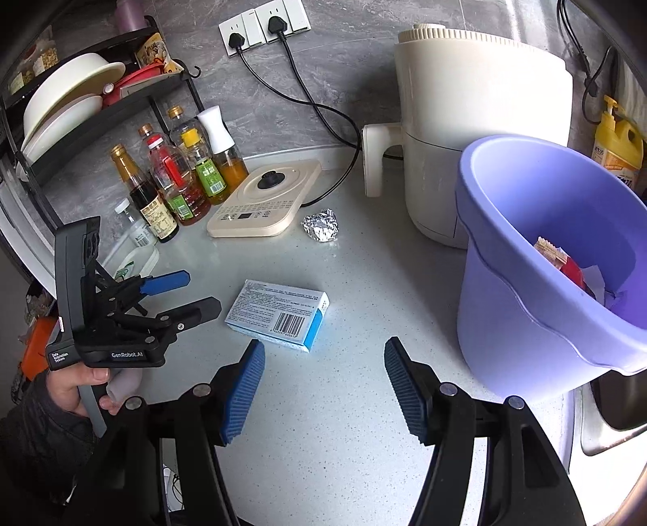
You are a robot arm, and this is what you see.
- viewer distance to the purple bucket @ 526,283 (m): 0.07
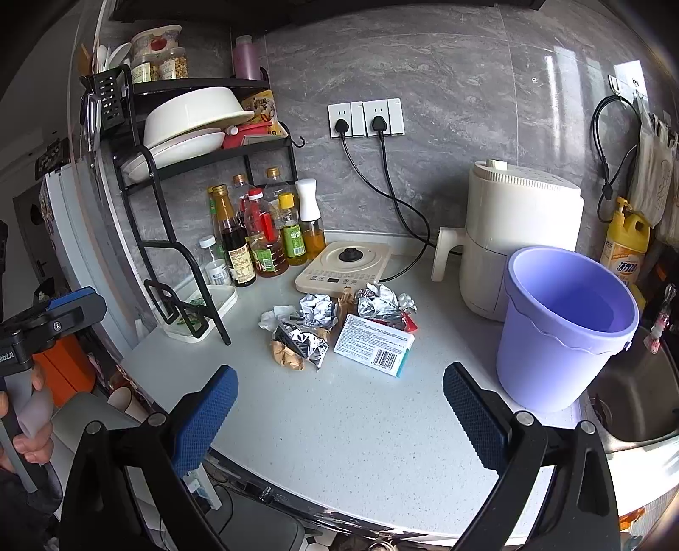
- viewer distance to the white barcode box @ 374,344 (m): 0.37
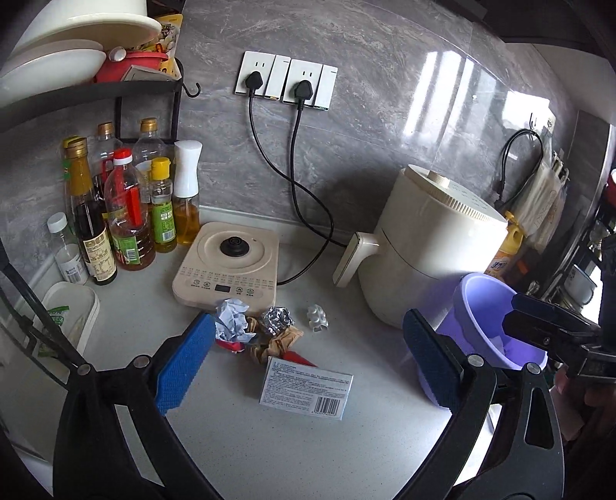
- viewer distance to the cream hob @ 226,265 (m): 0.40
